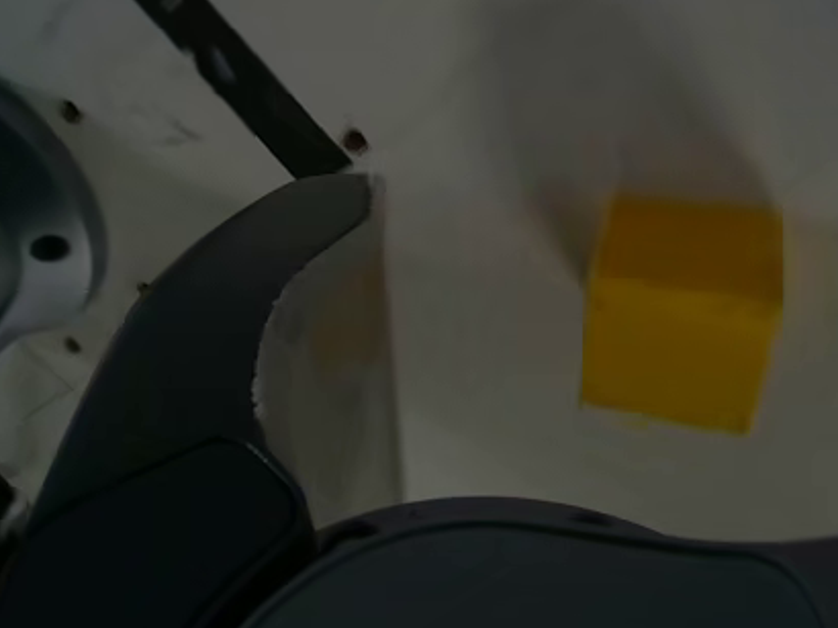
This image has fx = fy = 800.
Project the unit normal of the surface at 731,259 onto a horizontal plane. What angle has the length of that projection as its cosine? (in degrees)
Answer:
~1 deg.
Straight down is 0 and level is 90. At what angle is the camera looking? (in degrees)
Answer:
~41 deg.
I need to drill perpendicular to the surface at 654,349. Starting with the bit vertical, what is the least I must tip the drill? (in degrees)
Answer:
~1 deg.
